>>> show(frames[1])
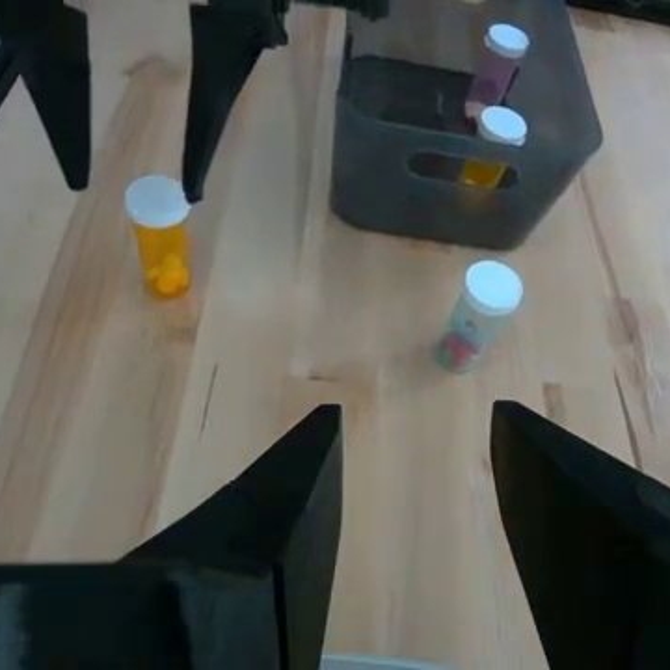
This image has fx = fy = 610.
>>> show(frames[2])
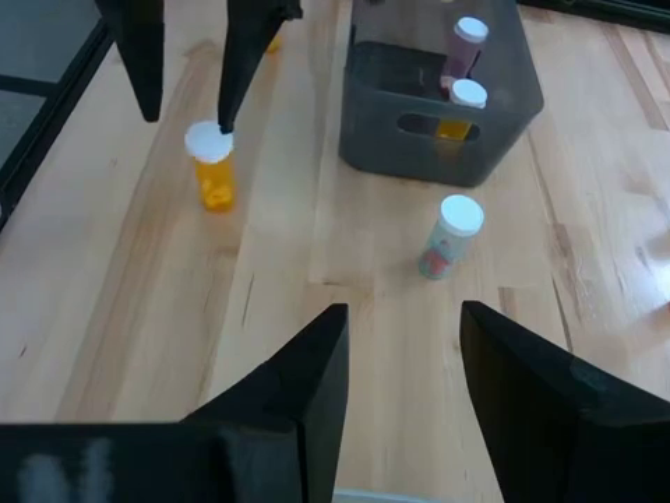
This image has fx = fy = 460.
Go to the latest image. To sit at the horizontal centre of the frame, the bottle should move right.
